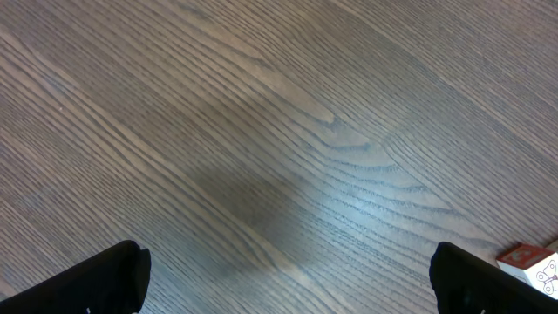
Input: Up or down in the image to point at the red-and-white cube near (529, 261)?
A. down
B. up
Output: A. down
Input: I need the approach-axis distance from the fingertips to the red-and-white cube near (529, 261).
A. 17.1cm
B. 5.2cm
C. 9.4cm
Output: C. 9.4cm
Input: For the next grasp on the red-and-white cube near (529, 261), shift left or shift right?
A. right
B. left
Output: A. right
